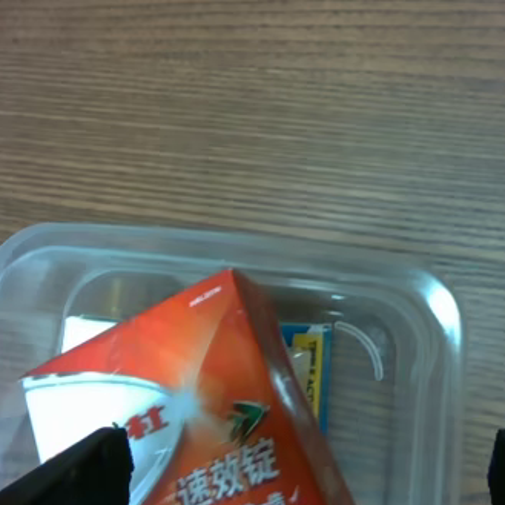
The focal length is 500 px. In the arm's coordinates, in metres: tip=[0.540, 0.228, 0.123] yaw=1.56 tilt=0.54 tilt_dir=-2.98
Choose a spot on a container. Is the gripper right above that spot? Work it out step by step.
Container: pixel (69, 270)
Spot straight below the gripper: (311, 433)
Offset right in the image ≈ -0.130 m
Offset up in the image ≈ 0.051 m
Image right, in the arm's axes = (cos(yaw), sin(yaw)) = (cos(1.56), sin(1.56)) = (0.011, 1.000)
Image up, in the arm's axes = (-sin(yaw), cos(yaw)) = (-1.000, 0.011)
Move = offset right × image right + offset up × image up = -0.130 × (0.011, 1.000) + 0.051 × (-1.000, 0.011) = (-0.052, -0.129) m
New position = tip + move = (0.540, 0.228) + (-0.052, -0.129) = (0.488, 0.099) m
Distance to move = √((-0.052)² + (-0.129)²) = 0.139 m
Lined up (within 0.02 m)? 0.139 ≥ 0.02, so no
